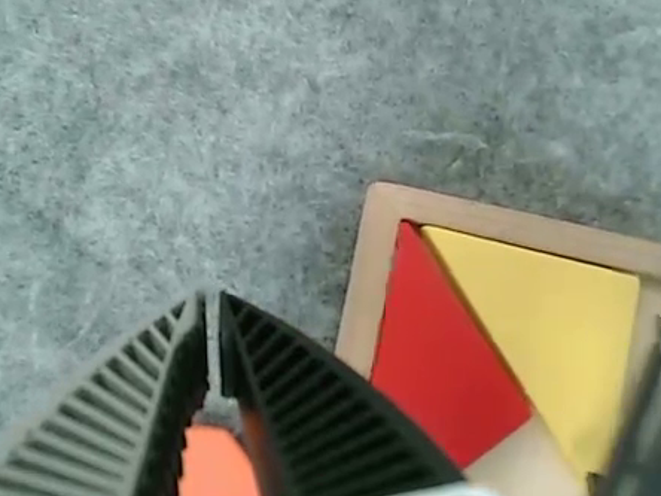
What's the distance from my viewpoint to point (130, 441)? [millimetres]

87

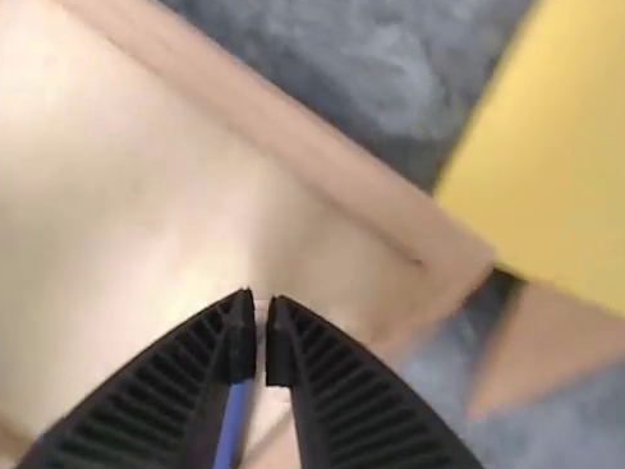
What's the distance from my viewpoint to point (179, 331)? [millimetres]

103

